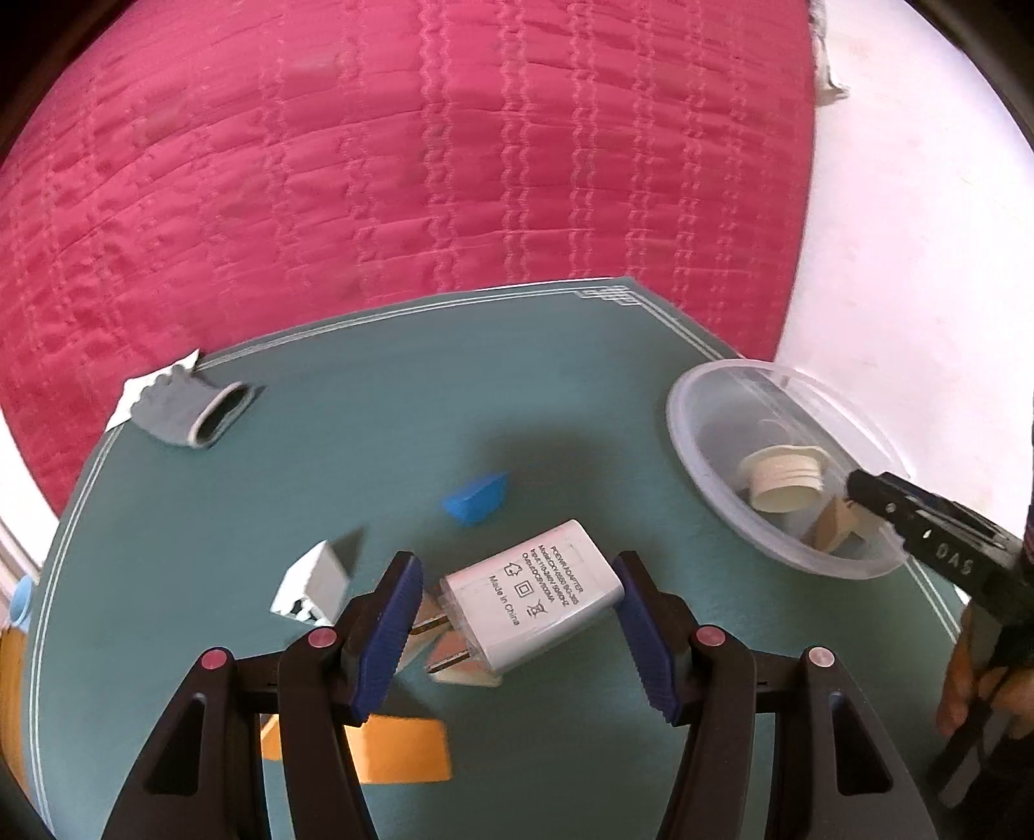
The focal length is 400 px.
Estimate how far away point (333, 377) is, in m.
0.347
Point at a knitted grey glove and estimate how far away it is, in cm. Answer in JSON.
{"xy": [181, 409], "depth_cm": 28.8}
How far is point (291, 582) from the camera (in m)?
0.176
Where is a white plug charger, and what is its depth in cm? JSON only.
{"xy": [540, 590], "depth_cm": 9.9}
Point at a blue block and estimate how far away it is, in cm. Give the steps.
Position in the image: (479, 500)
Opposite edges: (454, 516), (507, 481)
Span in the image = √((507 − 454)² + (516 − 481)²) = 64 px
Real span ≈ 3.7 cm
Distance from the camera = focal length × real span / span in the image = 400 × 3.7 / 64 = 23.1 cm
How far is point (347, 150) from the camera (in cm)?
33.7
